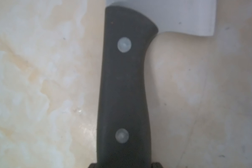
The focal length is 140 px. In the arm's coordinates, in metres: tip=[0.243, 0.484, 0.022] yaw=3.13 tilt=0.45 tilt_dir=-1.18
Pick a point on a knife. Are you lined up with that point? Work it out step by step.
Knife: pixel (123, 93)
Where the gripper would land: (125, 162)
Gap right in the picture: about 0.000 m
Gap up in the picture: about 0.045 m
Picture right, in the arm's axes = (cos(yaw), sin(yaw)) = (cos(3.13), sin(3.13)) = (-1.000, 0.012)
Picture up, in the arm's axes = (-sin(yaw), cos(yaw)) = (-0.012, -1.000)
Move = gap right * picture right + gap up * picture up = 0.000 * (-1.000, 0.012) + 0.045 * (-0.012, -1.000) = (-0.001, -0.045) m
Target = tip + move = (0.243, 0.484) + (-0.001, -0.045) = (0.242, 0.439) m
Distance to move = sqrt((-0.001)^2 + (-0.045)^2) = 0.045 m
Lined up (within 0.02 m)? 0.045 >= 0.02, so no
